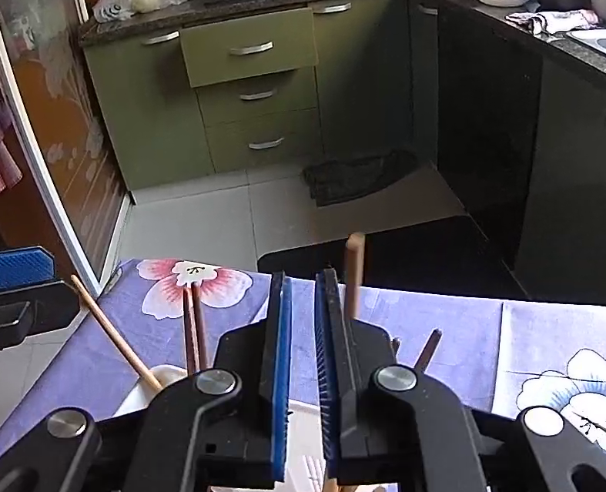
- Find the depth of the point at 448,266. Tell me briefly.
- From the viewpoint of this photo, the point at 448,266 is 4.9 ft away.
- Say the depth of the point at 520,372. Tell me briefly.
- The point at 520,372 is at a depth of 1.3 ft.
- The point at 178,75 vs the point at 276,413: is the first one farther from the camera? Reply YES or NO.
- YES
- How far off is the point at 544,104 from whoever took this picture? Tell me briefly.
- The depth of the point at 544,104 is 3.1 ft.
- From the camera, how far is the point at 306,156? Tell me briefly.
- The point at 306,156 appears at a camera distance of 6.5 ft.
